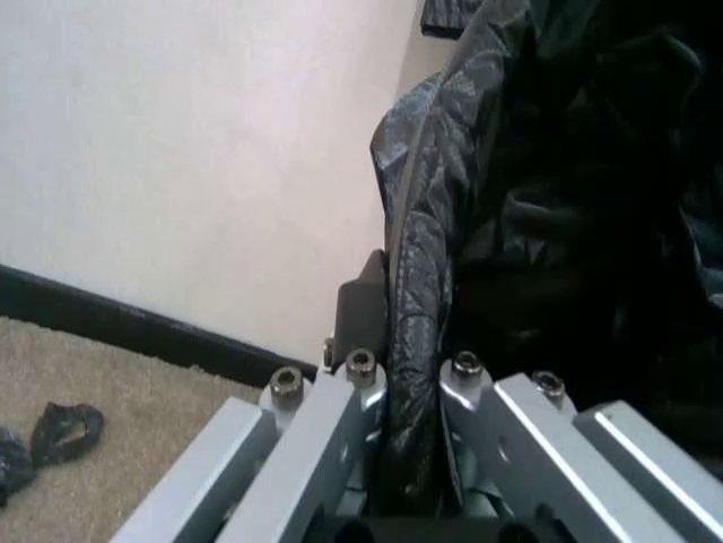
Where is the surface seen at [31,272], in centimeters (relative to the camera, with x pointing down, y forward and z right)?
(-0.2, 46.0, -41.8)

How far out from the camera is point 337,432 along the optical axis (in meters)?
0.072

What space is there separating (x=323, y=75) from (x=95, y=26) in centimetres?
23.3

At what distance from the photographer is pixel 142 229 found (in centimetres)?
44.6

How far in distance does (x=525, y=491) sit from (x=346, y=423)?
38 mm

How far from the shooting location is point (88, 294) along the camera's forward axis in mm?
472

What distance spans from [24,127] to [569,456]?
0.547 m

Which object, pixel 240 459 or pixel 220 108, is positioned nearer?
pixel 240 459

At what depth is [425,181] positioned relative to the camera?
10.3 cm

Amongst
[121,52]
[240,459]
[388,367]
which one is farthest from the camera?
[121,52]

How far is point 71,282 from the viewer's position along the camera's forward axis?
1.533 feet

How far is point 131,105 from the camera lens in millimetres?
396

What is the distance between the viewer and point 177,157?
41.8 centimetres

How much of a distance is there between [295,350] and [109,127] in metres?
0.299

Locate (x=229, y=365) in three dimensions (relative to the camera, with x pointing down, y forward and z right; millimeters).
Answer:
(97, 514, -183)

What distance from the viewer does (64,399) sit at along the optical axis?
0.420 metres

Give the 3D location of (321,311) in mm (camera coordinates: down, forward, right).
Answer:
(38, 497, -52)

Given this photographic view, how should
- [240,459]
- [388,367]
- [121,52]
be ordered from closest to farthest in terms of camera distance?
[240,459], [388,367], [121,52]

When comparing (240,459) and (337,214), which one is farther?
(337,214)

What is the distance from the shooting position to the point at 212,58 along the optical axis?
38.2cm

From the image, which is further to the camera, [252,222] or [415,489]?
[252,222]

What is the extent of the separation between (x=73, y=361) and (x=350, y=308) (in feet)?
1.653

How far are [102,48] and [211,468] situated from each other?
0.440 metres
